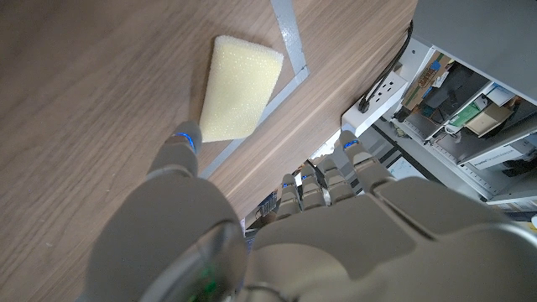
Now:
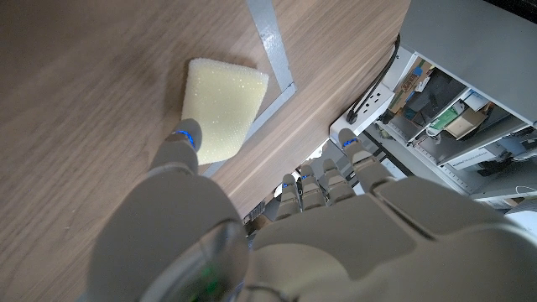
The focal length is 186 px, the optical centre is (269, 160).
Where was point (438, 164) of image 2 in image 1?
[458, 164]
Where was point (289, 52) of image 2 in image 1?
[303, 34]
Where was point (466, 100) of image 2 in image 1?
[488, 94]
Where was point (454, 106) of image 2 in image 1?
[475, 102]
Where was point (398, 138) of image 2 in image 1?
[414, 137]
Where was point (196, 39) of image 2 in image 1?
[221, 18]
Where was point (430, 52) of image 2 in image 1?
[448, 46]
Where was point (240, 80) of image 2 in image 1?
[258, 57]
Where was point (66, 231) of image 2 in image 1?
[106, 194]
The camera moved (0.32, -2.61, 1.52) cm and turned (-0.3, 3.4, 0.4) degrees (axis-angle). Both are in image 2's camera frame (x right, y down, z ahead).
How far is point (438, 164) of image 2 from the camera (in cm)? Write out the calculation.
Match in image 1: (458, 164)
Lens distortion: small
Corrected for the turn = (458, 164) rotated by (0.3, -3.4, -0.4) degrees = (437, 162)
Shift in y = 162 - 164 = -2 px, too small to triangulate
Estimated depth ≈ 169.2 cm
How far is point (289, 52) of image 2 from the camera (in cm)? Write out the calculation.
Match in image 1: (303, 34)
Lens distortion: small, but non-square pixels can throw off triangulation
Estimated depth ≈ 18.6 cm
